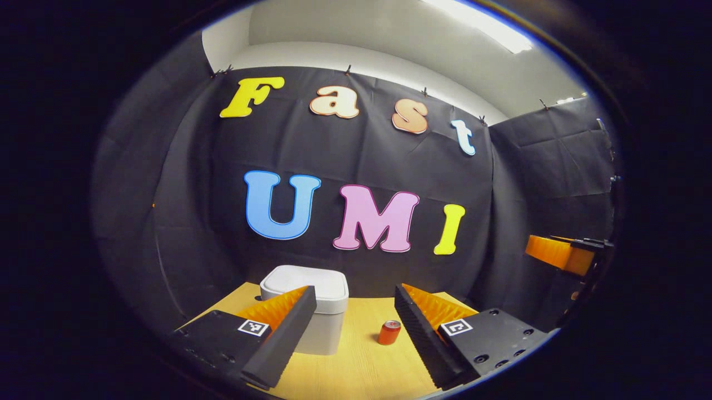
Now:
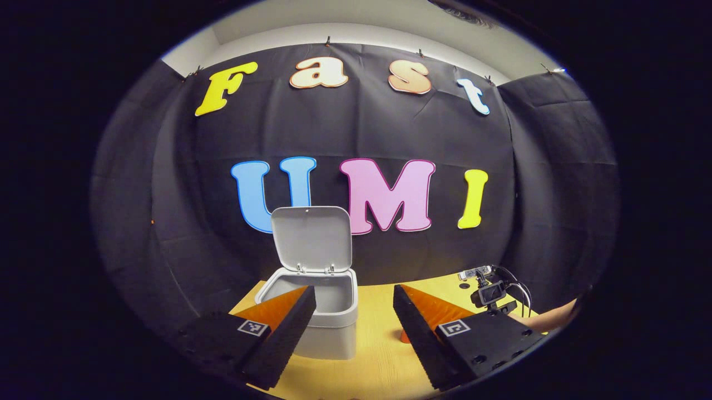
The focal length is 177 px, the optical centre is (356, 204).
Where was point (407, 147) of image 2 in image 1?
[398, 180]
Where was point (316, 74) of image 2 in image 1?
[333, 103]
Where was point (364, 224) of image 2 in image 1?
[353, 241]
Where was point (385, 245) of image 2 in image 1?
[369, 262]
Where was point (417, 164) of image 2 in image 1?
[404, 196]
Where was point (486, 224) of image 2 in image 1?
[460, 253]
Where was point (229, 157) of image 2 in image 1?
[245, 163]
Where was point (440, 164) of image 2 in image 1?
[423, 197]
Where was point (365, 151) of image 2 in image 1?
[362, 179]
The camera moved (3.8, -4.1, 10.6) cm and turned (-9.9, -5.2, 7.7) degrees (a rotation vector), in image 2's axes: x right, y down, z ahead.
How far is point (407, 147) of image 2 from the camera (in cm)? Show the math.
In image 1: (398, 180)
Lens distortion: too large to triangulate
Depth ≈ 61.0 cm
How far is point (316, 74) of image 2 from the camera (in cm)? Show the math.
In image 1: (333, 103)
Lens distortion: too large to triangulate
Depth ≈ 51.9 cm
